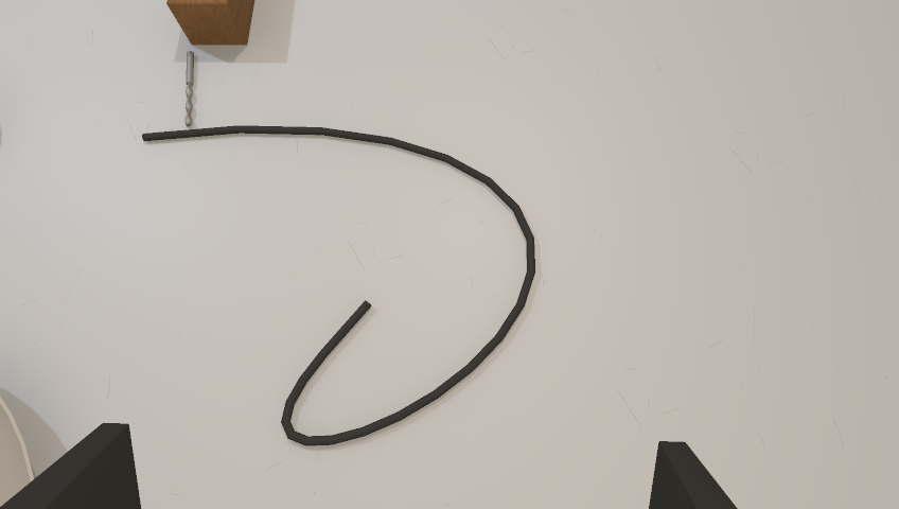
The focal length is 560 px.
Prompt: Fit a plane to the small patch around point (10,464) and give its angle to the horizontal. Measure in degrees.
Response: 29

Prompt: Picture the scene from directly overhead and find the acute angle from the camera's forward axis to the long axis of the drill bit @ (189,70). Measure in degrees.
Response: 8

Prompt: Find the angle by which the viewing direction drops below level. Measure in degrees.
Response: 69

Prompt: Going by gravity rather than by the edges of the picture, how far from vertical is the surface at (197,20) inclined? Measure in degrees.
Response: 0

